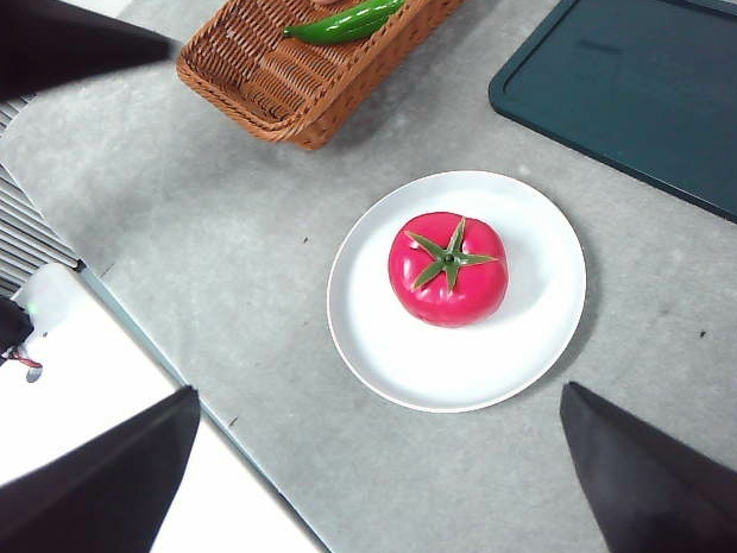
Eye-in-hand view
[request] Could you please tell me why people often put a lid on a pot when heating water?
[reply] A lid traps heat and steam, so the water boils sooner.
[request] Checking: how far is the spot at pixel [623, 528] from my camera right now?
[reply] approximately 96 millimetres
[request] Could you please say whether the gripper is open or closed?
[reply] It is open.
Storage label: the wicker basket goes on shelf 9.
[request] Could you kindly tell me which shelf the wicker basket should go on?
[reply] The wicker basket should go on shelf 9.
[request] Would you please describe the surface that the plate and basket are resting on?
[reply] They are resting on a mottled grey tabletop.
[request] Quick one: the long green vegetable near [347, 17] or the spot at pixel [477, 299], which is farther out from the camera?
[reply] the long green vegetable near [347, 17]
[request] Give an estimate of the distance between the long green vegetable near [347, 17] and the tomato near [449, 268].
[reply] approximately 298 millimetres
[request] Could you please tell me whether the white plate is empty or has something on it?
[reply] The white plate has a red tomato on it.
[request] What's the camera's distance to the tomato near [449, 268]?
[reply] approximately 334 millimetres
